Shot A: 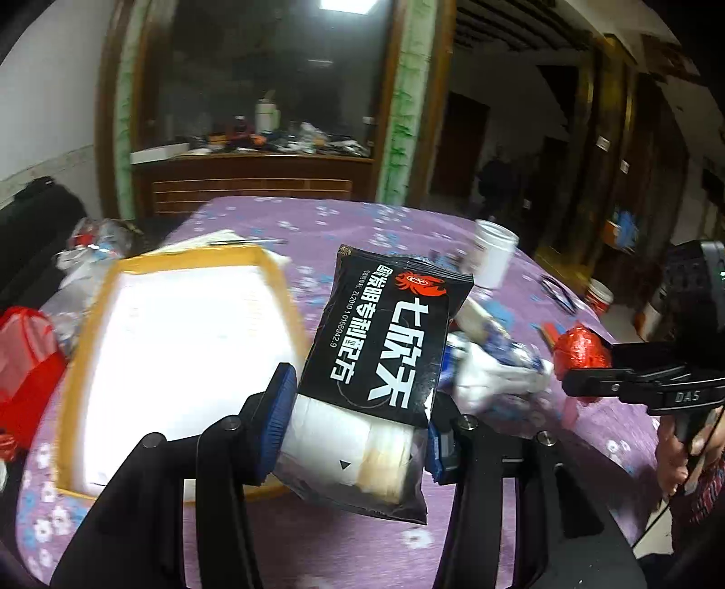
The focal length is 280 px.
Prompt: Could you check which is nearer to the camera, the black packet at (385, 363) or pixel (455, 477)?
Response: pixel (455, 477)

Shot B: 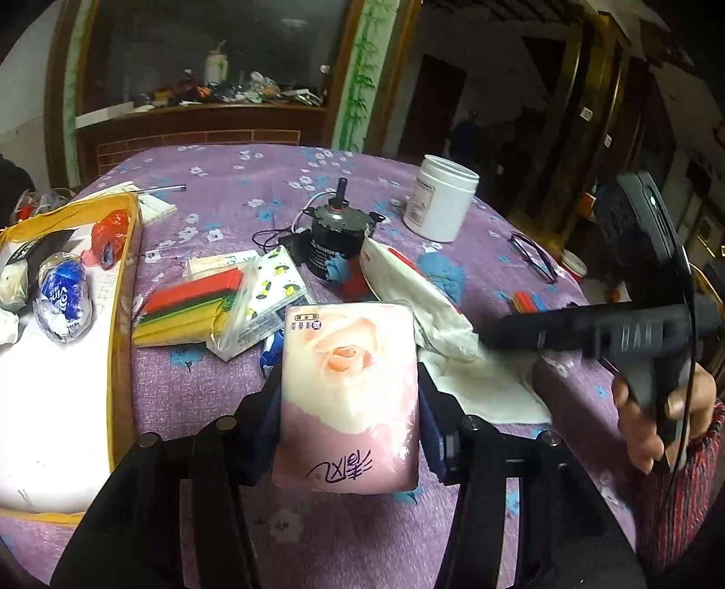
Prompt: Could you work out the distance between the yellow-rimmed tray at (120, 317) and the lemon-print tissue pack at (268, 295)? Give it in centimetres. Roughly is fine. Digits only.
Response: 10

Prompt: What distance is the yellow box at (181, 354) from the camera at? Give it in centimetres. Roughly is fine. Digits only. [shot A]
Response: 25

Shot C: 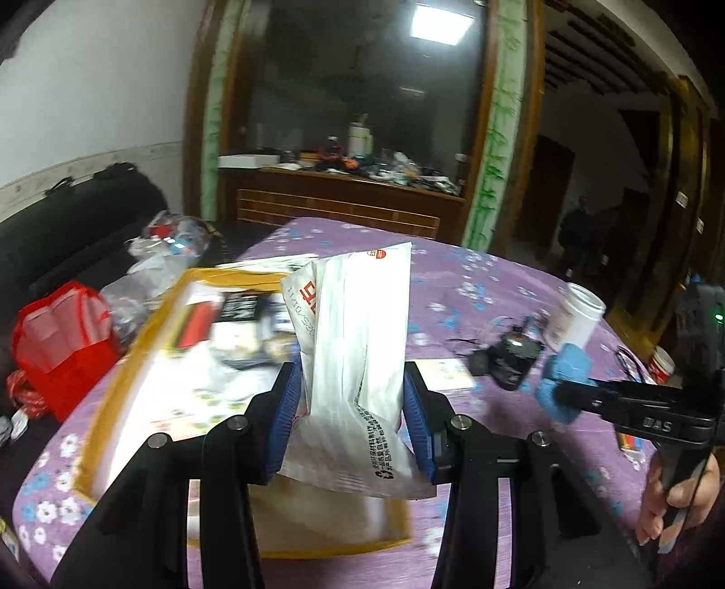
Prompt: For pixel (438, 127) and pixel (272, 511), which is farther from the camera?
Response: pixel (438, 127)

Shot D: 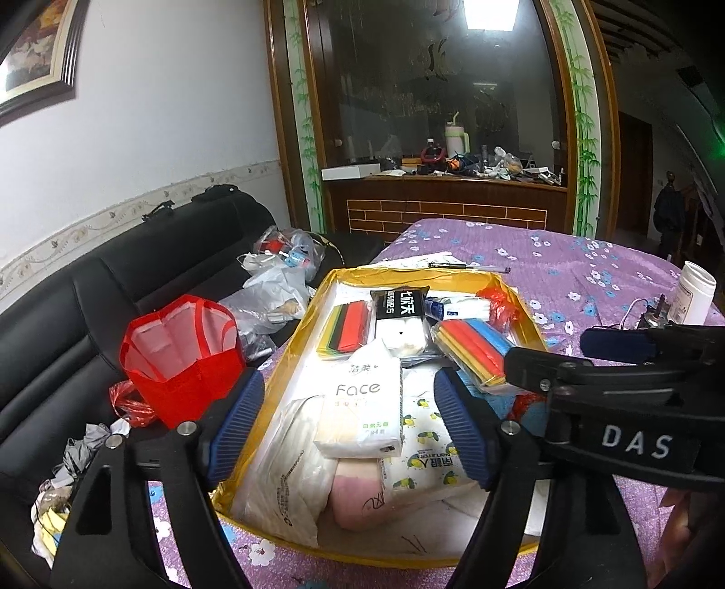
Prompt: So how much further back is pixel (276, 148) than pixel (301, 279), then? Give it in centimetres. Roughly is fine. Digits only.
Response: 54

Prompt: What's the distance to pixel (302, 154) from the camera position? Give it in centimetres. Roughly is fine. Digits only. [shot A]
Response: 111

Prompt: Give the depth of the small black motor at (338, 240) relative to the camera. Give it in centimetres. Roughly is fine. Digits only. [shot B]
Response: 23

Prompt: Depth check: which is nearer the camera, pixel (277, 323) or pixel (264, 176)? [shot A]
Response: pixel (277, 323)

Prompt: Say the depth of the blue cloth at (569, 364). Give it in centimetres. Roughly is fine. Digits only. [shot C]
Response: 17

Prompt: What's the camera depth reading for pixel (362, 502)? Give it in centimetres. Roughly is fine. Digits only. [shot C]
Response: 16

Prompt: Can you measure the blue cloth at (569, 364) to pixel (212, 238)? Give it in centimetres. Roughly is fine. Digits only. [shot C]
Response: 127

